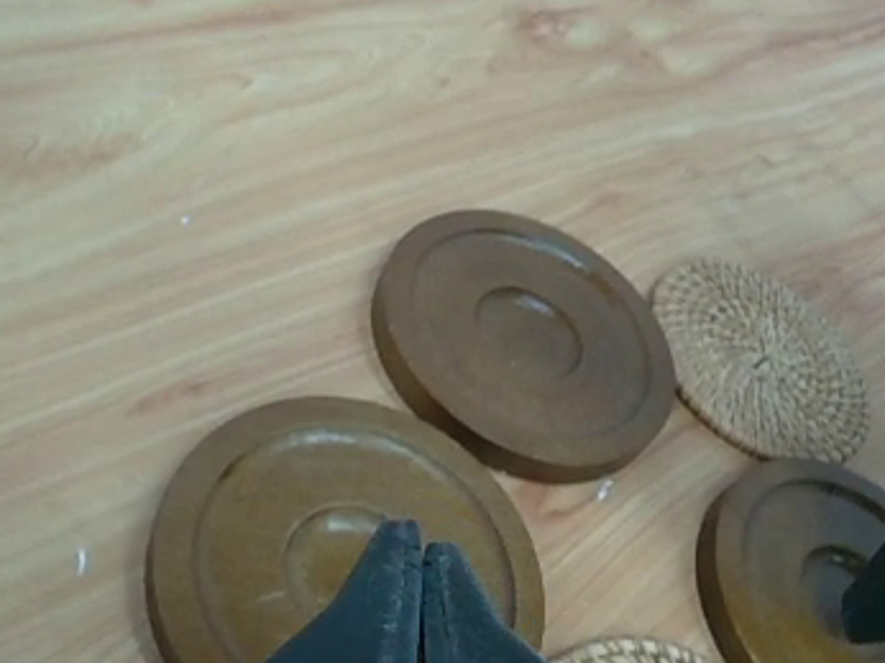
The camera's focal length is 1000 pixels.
Q: From which side should air be blown at the woven coaster at (771,375) to move it away from the photo's middle, left or right?
A: Left
Q: Would the woven coaster at (771,375) be on the right or left hand side of a person looking over the camera's shoulder?
A: Right
